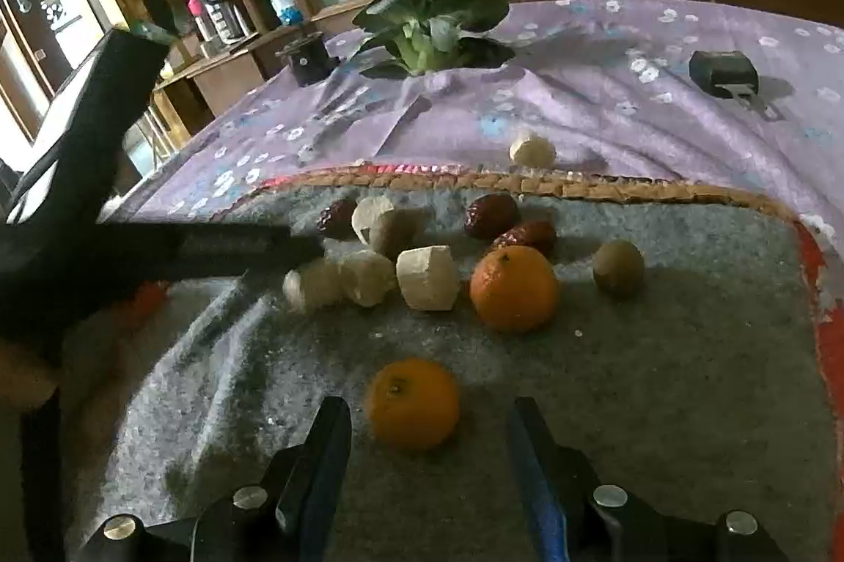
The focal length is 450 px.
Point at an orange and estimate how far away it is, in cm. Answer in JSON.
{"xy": [411, 398], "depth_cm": 14.8}
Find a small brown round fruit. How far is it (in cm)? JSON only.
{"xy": [619, 267], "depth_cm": 16.6}
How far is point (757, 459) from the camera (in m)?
0.112
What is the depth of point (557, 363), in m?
0.167
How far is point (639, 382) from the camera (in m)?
0.150
